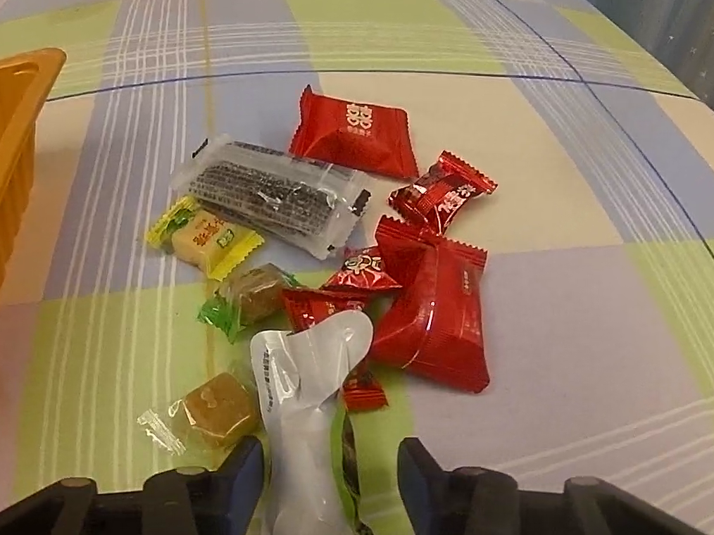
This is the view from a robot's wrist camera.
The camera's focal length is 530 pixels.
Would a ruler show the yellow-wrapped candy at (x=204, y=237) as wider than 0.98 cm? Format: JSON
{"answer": true}

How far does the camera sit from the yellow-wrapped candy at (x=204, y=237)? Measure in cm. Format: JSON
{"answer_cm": 21.8}

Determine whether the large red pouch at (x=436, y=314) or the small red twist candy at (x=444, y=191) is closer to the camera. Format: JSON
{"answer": "large red pouch"}

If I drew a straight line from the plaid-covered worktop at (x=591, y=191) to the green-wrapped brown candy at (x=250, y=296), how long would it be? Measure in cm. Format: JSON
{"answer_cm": 21.4}

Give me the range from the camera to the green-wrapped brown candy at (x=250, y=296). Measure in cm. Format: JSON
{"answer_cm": 19.5}

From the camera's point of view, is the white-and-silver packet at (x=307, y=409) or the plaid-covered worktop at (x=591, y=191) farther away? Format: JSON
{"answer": "plaid-covered worktop"}

